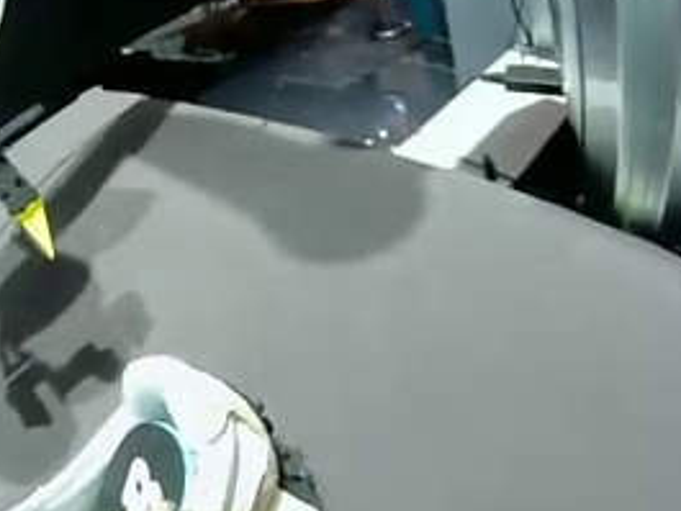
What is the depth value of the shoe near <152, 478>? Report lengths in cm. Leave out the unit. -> 21.0
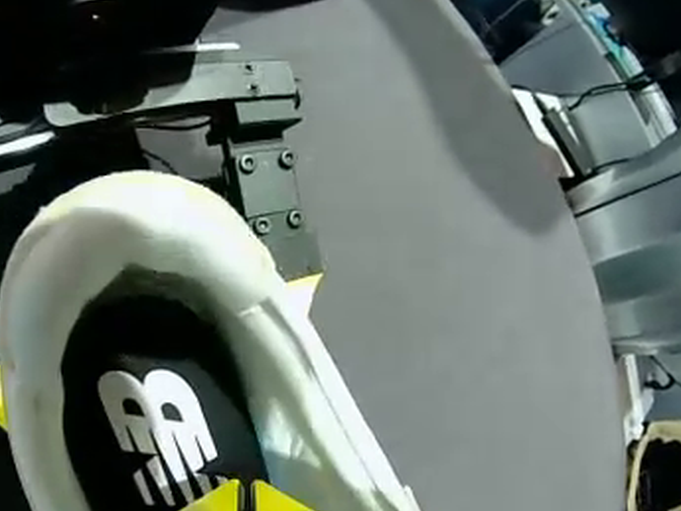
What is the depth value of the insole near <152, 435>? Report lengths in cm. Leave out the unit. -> 10.7
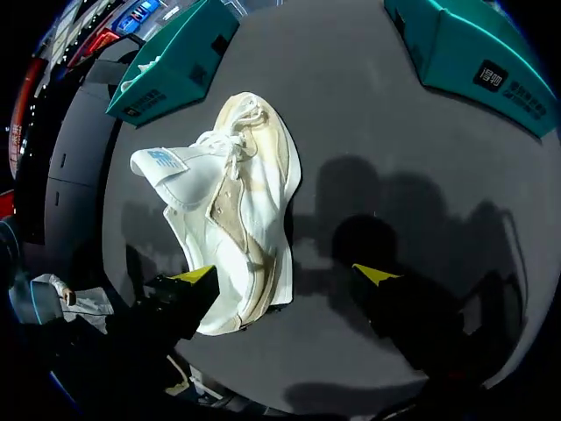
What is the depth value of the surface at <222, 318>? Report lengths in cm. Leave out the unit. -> 12.7
